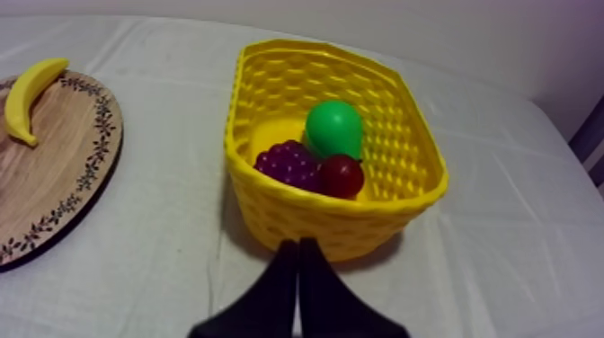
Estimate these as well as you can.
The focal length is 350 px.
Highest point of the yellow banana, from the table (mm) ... 40
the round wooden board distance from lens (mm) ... 338
